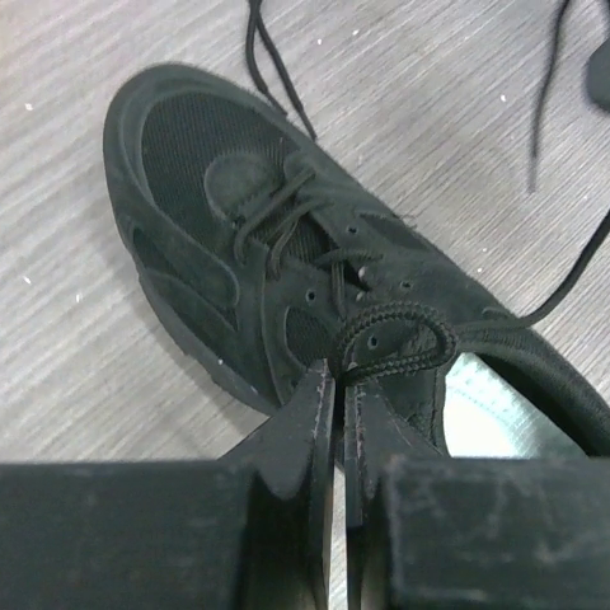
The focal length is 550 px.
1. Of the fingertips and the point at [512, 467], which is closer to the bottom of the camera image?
The point at [512, 467].
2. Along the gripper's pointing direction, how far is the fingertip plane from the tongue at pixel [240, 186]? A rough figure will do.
Approx. 9 centimeters.
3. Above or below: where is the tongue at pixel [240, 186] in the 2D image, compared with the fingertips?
Above.
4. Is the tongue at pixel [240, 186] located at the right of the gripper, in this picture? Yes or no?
No
